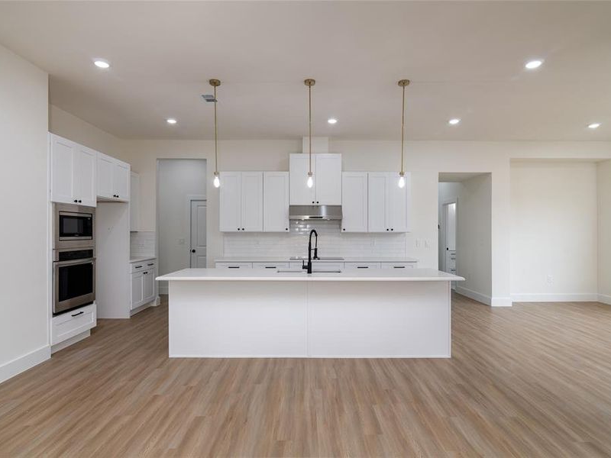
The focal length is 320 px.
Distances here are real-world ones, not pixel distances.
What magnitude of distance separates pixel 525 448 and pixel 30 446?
3.08 meters

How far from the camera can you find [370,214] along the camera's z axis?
5524mm

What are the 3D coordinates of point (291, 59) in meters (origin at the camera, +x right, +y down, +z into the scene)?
(-0.14, -1.62, 3.03)

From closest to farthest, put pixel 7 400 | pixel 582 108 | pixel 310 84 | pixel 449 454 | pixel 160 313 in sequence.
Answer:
pixel 449 454 < pixel 7 400 < pixel 310 84 < pixel 582 108 < pixel 160 313

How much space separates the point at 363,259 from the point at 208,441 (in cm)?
384

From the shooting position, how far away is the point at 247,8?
2.34m

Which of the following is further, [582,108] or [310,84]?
[582,108]

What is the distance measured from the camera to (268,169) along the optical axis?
5.86 metres

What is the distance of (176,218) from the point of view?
6.96 meters

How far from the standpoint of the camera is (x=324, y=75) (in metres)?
3.35

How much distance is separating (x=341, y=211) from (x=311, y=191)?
61 cm

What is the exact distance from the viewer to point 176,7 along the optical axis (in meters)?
2.31

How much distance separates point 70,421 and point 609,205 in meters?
8.49

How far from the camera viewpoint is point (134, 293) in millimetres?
5101

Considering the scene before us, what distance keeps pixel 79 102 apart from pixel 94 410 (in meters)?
3.69

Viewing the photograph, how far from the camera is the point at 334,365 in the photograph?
3209 mm

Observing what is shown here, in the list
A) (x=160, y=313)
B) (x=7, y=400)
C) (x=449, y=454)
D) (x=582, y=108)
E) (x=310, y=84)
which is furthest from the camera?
(x=160, y=313)

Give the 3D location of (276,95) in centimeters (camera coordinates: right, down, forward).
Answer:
(-35, -162, 383)

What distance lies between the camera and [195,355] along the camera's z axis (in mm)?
3406

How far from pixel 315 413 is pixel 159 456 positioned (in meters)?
1.05

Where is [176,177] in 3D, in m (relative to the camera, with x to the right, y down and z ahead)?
(-2.83, -1.13, 6.97)

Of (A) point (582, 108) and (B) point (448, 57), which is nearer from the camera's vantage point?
(B) point (448, 57)

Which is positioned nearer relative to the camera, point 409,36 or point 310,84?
point 409,36
